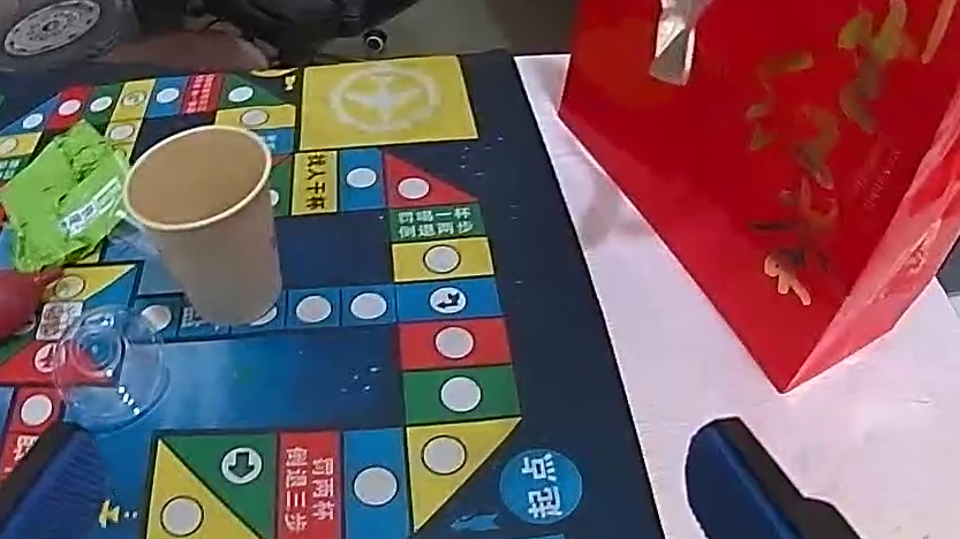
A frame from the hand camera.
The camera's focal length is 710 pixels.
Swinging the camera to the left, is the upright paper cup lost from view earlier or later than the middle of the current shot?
later
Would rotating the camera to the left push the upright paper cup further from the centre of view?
no
